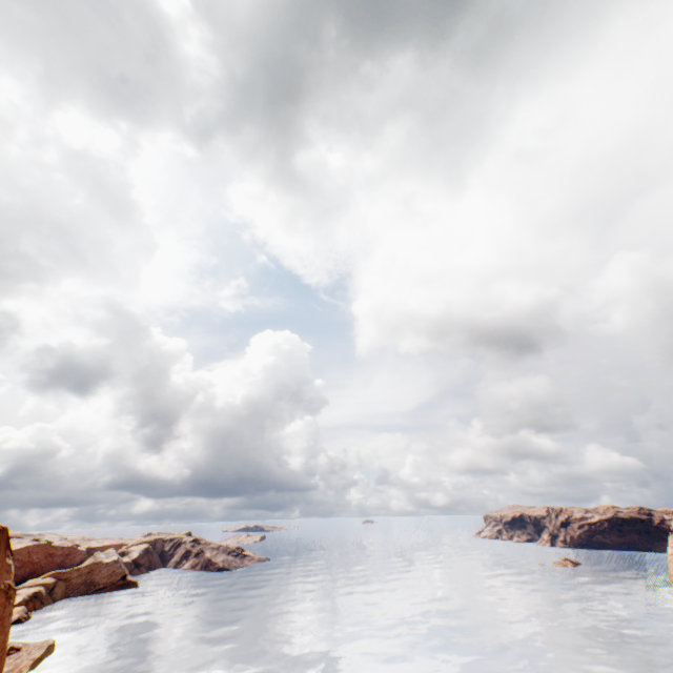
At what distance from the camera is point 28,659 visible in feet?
156

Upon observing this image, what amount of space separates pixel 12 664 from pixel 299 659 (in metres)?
40.2

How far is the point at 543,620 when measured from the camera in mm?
59594

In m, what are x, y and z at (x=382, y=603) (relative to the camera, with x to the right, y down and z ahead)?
(9.88, 57.58, 72.69)

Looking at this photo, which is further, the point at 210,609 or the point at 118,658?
the point at 210,609

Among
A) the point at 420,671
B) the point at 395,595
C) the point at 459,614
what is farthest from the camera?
the point at 395,595

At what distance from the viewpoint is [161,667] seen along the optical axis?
153ft

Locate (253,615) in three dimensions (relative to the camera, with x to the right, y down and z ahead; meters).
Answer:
(-16.44, 55.59, 67.00)

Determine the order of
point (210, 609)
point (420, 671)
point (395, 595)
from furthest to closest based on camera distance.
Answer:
point (395, 595), point (210, 609), point (420, 671)

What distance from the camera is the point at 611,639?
168 ft

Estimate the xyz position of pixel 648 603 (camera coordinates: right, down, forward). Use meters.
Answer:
(62.49, 53.42, 67.44)

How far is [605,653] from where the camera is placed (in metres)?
46.7

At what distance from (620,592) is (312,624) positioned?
69.4 metres

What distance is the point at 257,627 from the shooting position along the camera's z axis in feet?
199

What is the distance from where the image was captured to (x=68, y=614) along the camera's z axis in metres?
71.2

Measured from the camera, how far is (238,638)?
2194 inches

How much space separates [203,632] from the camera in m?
58.9

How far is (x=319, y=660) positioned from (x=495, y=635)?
28.8 meters

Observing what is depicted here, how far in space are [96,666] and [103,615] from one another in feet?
95.0

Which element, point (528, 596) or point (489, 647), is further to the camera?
point (528, 596)

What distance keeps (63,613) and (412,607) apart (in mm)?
74269

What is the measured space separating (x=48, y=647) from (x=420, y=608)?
6348cm

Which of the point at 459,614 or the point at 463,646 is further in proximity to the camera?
the point at 459,614
